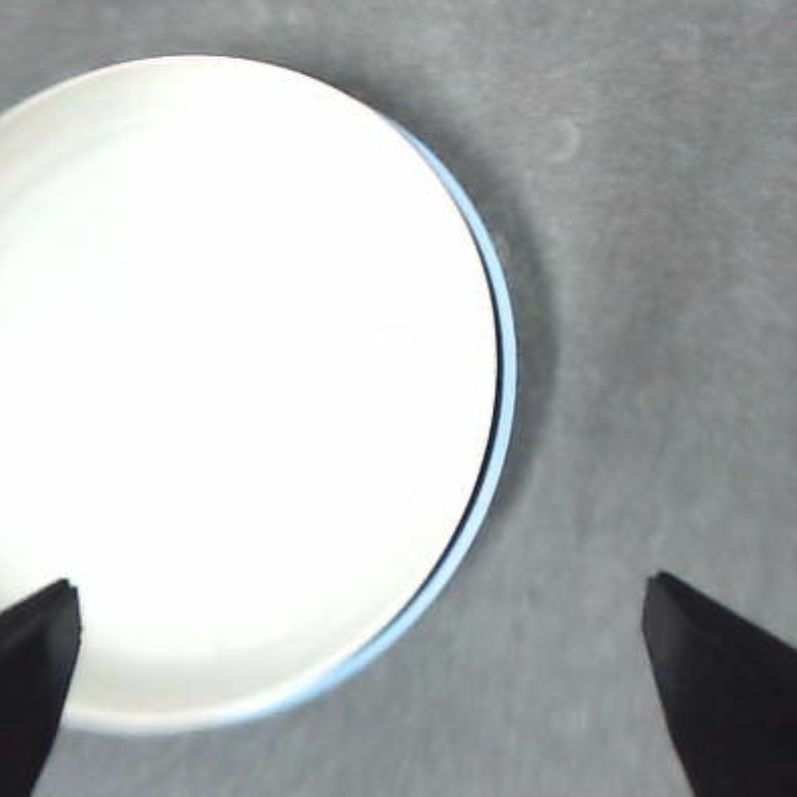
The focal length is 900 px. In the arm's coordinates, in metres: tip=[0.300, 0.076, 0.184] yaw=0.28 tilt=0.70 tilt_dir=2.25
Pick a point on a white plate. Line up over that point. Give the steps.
White plate: at (174, 355)
Spot straight below the gripper: (526, 622)
Error right in the image ~ -0.112 m
Error up in the image ~ 0.086 m
Image right, in the arm's axes = (cos(yaw), sin(yaw)) = (cos(0.28), sin(0.28)) = (0.961, 0.276)
Image up, in the arm's axes = (-sin(yaw), cos(yaw)) = (-0.276, 0.961)
Move = error right * image right + error up * image up = -0.112 * (0.961, 0.276) + 0.086 * (-0.276, 0.961) = (-0.131, 0.052) m
Target = tip + move = (0.300, 0.076) + (-0.131, 0.052) = (0.169, 0.128) m
Length of the move = sqrt((-0.131)**2 + 0.052**2) = 0.141 m
Lined up to begin with (within 0.02 m)? 0.141 >= 0.02, so no
